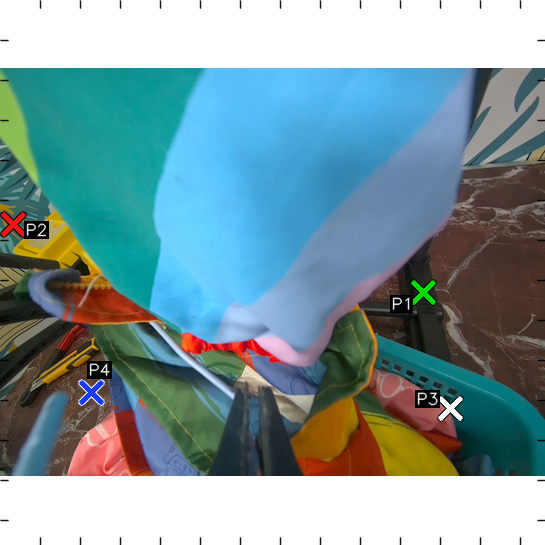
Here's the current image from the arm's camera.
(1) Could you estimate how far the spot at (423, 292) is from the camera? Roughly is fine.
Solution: Around 13 inches.
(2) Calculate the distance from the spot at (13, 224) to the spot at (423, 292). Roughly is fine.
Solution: Somewhere around 33 inches.
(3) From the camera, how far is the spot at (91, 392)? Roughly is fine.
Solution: Depth: 16 inches.
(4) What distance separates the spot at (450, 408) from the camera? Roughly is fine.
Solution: It's 9 inches away.
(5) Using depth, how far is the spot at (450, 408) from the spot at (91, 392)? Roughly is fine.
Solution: The distance is about 22 inches.
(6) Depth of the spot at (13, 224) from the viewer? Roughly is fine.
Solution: That's 19 inches.
